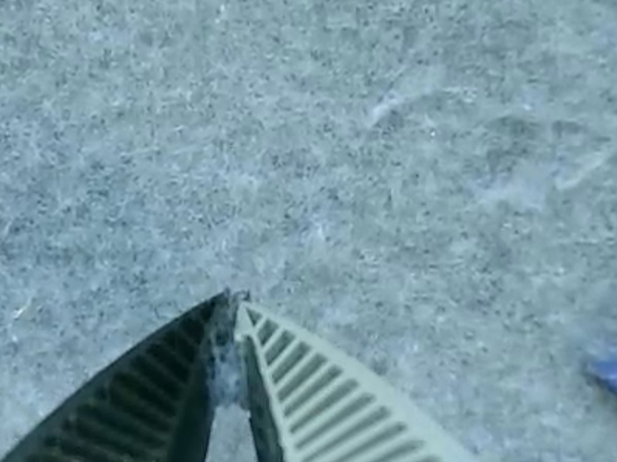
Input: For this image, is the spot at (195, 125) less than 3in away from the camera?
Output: No.
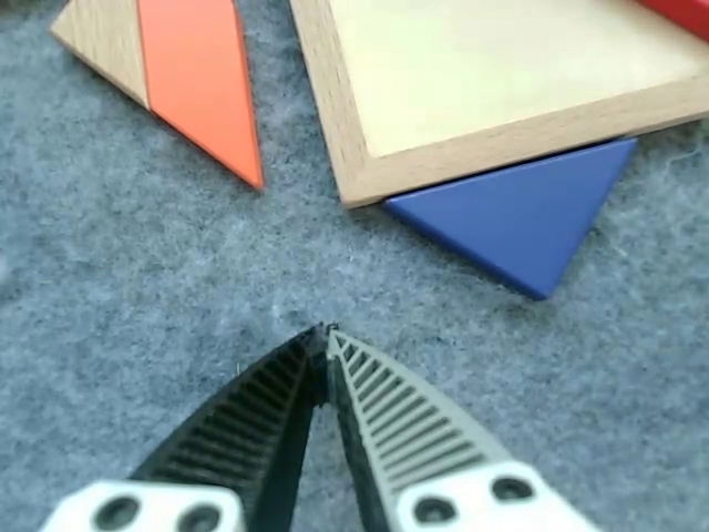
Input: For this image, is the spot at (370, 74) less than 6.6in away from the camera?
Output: Yes.
